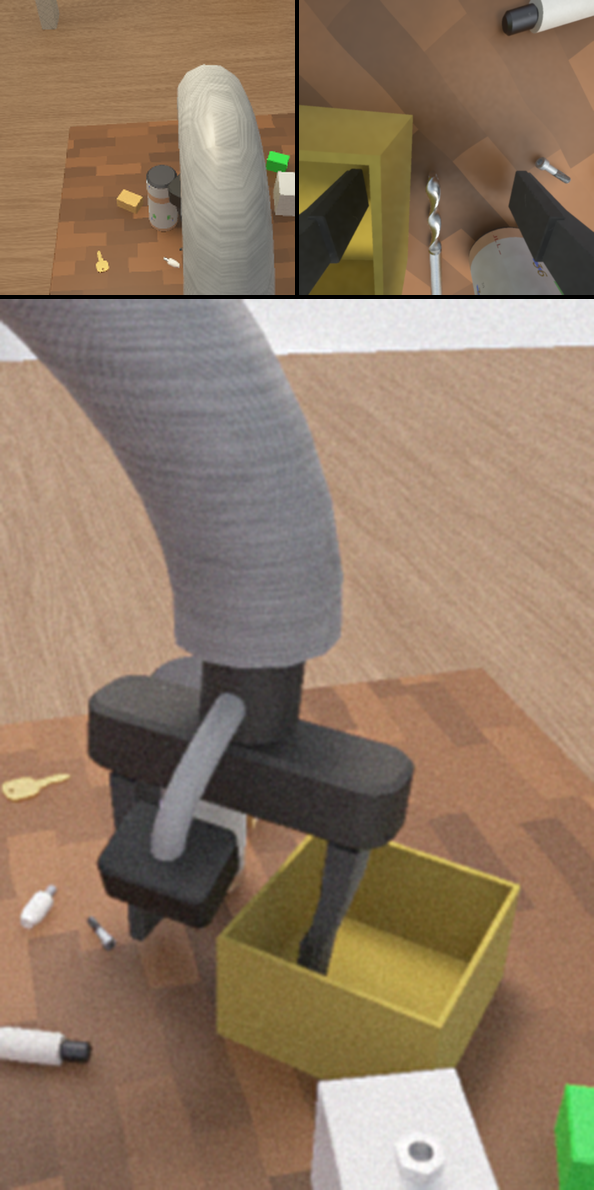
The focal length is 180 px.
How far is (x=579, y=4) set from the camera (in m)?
0.076

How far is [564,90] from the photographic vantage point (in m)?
0.101

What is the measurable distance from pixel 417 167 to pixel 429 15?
8.0 centimetres

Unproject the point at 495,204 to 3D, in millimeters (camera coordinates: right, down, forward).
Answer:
(34, 39, 123)

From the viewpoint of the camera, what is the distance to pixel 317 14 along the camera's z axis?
83 millimetres

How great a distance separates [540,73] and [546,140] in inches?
1.57

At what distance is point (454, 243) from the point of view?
0.133 metres

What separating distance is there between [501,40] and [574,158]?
8.6cm

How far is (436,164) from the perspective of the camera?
0.365ft

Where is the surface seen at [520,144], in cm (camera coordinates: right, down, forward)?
(4.5, -0.2, 11.0)

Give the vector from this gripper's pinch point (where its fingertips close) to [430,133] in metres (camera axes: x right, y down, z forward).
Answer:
(-0.005, -0.032, -0.001)

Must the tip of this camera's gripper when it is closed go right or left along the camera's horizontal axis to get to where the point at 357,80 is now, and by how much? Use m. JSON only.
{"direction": "left", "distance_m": 0.043}

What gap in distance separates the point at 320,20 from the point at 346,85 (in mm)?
30

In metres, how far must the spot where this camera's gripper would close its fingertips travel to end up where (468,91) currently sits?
0.058

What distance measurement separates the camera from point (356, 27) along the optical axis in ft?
0.281

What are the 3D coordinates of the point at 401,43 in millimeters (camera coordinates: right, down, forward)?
(-22, -52, 89)

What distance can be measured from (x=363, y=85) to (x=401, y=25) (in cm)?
3.5

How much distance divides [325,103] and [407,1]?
0.066m

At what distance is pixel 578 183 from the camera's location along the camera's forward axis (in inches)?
4.79

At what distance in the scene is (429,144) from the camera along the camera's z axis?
0.350ft

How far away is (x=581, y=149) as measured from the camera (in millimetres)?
113
